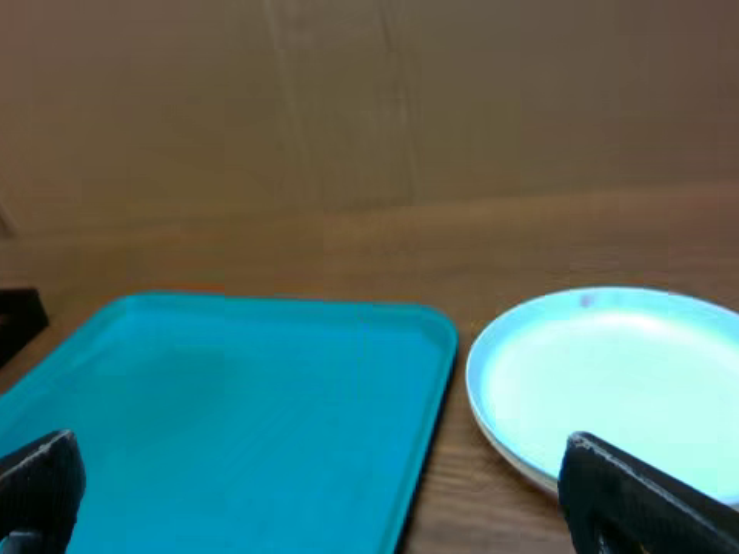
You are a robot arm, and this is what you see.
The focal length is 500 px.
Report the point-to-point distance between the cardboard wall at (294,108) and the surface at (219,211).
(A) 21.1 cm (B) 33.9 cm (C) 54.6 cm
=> A
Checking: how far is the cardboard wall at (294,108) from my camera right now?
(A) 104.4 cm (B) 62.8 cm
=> B
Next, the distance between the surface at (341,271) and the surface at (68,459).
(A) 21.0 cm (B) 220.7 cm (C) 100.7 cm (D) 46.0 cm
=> D
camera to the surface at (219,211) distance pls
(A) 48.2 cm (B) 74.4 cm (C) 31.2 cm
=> B
